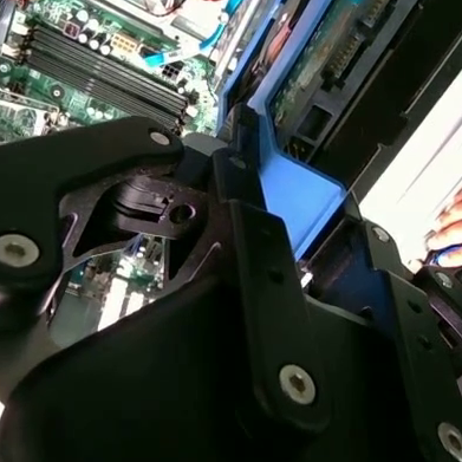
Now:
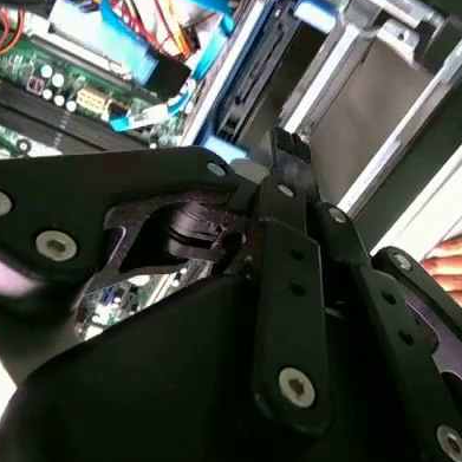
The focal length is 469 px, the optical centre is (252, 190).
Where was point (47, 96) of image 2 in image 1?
[83, 40]
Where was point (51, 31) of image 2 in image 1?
out of view
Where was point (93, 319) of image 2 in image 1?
[118, 272]
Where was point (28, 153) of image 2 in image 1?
[61, 99]
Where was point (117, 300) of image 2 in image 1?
[142, 250]
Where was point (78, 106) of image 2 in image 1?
[111, 51]
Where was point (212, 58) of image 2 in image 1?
out of view
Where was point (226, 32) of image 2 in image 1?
out of view
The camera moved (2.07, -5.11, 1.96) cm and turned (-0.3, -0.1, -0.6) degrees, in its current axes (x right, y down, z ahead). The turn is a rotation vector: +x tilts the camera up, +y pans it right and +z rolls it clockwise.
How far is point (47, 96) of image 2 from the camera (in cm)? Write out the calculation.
In image 1: (83, 40)
Lens distortion: small
Corrected for the turn = (83, 40) rotated by (0.3, 0.1, 0.6) degrees = (85, 36)
Parallax in y = 36 − 96 = -60 px
Pixels from centre = 36 − 190 = -154 px
Depth = (focal length × move down − pixels from centre × move ahead) ÷ parallax = (469 × (-5.11) − (-154) × 1.96) ÷ (-60) = (-2396.59 − (-301.84)) ÷ (-60) = -2094.75 ÷ (-60) = 34.9 cm
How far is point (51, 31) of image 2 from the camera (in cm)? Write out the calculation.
In image 1: out of view, so can't triangulate
Depth ≈ 33.8 cm
